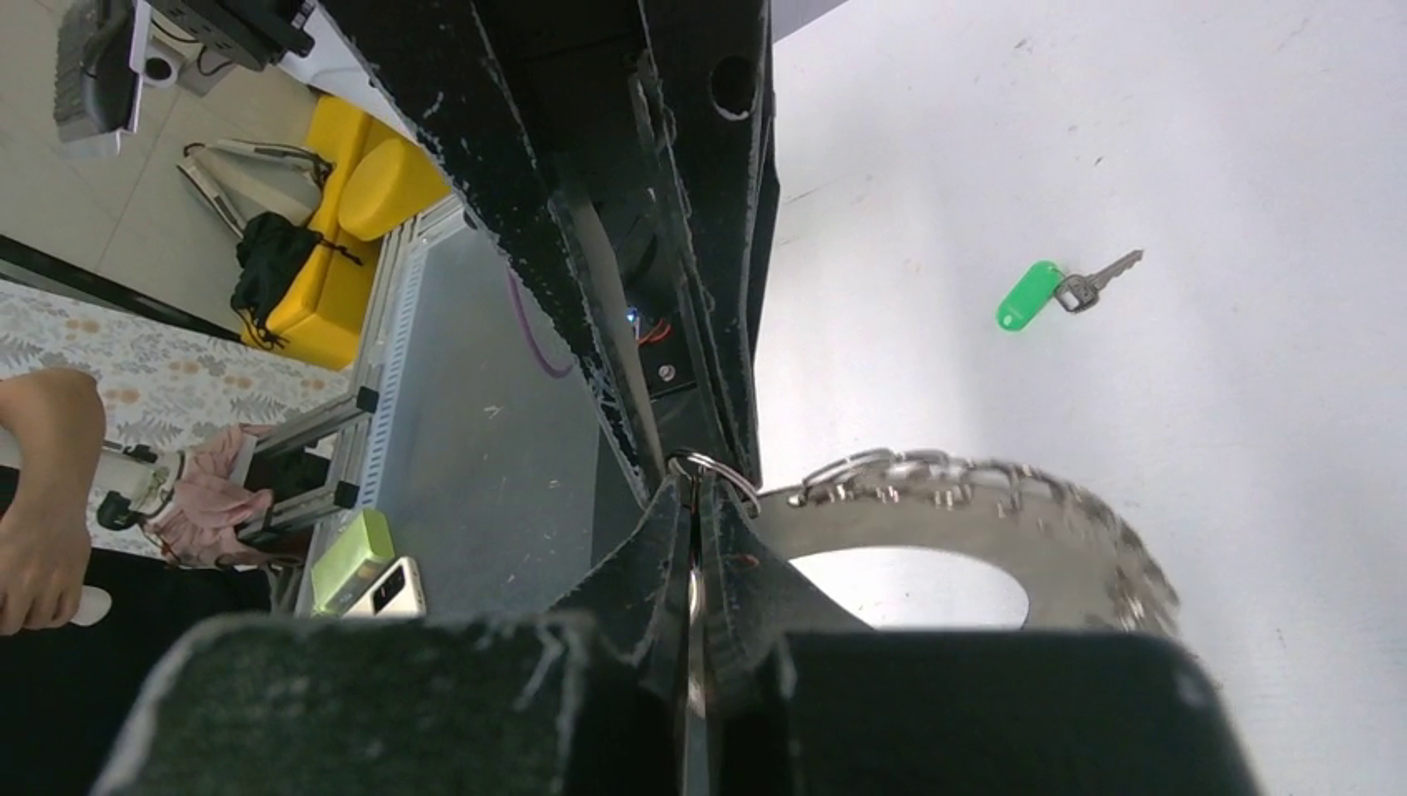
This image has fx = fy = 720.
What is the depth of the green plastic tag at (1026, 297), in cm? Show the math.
True size ≈ 4.8 cm
Endpoints: (1002, 327), (1055, 265)
Size in pixels = √((1055 - 1002)² + (327 - 265)²) = 82 px
Distance = focal length × true size / size in pixels = 720 × 4.8 / 82 = 42.1 cm
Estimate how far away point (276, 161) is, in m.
2.49
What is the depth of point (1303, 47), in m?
0.42
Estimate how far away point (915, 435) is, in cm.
46.4
